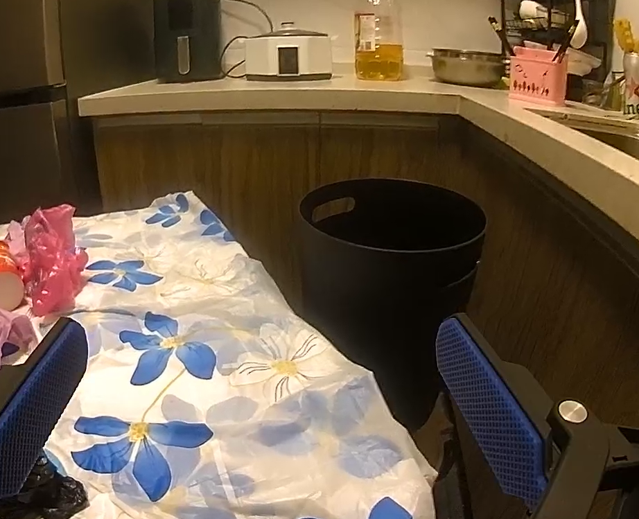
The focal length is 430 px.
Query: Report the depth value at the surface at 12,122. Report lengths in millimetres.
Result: About 857 millimetres.
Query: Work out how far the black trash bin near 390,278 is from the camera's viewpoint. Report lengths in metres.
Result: I'd estimate 0.410 metres.
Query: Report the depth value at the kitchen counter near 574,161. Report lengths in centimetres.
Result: It's roughly 44.6 centimetres from the lens.
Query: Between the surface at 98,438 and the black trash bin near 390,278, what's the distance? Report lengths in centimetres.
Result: Approximately 29.4 centimetres.
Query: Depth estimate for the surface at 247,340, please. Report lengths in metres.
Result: Estimated at 0.392 metres.
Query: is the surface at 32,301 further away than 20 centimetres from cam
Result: Yes
